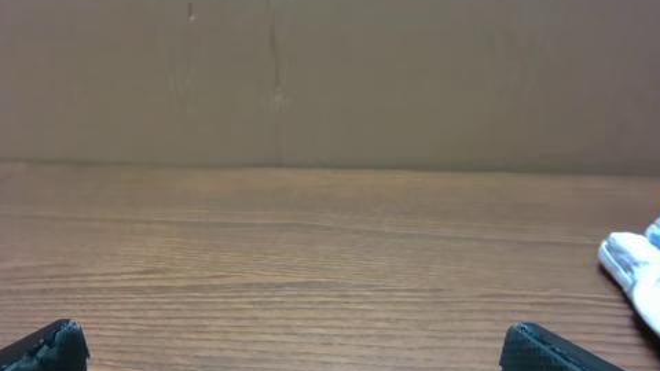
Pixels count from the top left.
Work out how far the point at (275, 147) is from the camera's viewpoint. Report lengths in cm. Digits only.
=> 63.5
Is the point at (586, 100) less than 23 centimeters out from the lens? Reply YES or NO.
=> NO
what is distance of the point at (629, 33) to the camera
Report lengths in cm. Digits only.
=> 53.8
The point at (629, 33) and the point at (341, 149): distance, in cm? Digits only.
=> 36.2
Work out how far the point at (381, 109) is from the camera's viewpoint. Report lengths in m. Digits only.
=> 0.598
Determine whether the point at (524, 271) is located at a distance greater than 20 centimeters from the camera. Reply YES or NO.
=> YES
